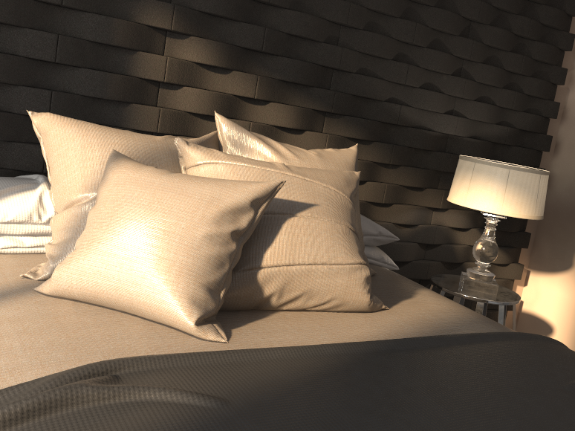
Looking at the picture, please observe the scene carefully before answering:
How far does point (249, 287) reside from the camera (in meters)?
1.75

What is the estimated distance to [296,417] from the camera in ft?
3.95

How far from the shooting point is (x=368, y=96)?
307 cm

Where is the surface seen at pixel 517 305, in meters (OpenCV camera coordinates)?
(1.48, 0.58, 4.13)

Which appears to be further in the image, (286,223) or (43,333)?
(286,223)

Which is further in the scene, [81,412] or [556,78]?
[556,78]

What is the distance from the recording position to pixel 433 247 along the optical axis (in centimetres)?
356

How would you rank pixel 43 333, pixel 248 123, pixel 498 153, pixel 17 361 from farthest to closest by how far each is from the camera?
1. pixel 498 153
2. pixel 248 123
3. pixel 43 333
4. pixel 17 361

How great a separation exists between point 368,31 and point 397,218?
3.13ft

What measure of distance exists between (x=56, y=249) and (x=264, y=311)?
1.93 feet

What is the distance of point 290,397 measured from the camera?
1.28m

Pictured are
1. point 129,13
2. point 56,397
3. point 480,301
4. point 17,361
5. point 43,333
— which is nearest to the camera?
point 56,397

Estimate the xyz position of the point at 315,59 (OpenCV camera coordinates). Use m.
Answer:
(0.13, -0.70, 2.91)

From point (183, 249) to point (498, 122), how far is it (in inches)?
99.9

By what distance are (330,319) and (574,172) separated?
2613 mm

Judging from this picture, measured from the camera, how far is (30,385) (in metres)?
1.20

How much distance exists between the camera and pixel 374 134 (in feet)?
10.3

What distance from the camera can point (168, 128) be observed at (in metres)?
2.63

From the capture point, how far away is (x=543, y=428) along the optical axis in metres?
1.32

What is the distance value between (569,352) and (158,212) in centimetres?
126

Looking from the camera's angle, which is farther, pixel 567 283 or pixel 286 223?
pixel 567 283

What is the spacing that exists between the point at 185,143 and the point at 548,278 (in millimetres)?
2822

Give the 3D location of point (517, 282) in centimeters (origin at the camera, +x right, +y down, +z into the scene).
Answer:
(146, 42, 407)
